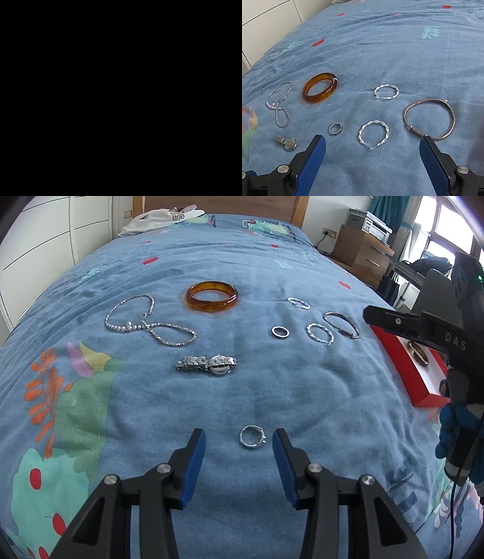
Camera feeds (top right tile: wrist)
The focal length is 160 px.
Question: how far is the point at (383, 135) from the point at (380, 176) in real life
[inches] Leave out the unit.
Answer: 2.2

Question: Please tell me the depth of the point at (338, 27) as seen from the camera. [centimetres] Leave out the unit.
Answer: 56.9

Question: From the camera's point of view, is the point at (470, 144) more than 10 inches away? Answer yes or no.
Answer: No.

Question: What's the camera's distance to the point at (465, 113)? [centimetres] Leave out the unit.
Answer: 18.0

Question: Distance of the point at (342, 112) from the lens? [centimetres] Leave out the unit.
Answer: 24.4

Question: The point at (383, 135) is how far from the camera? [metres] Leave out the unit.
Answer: 0.195

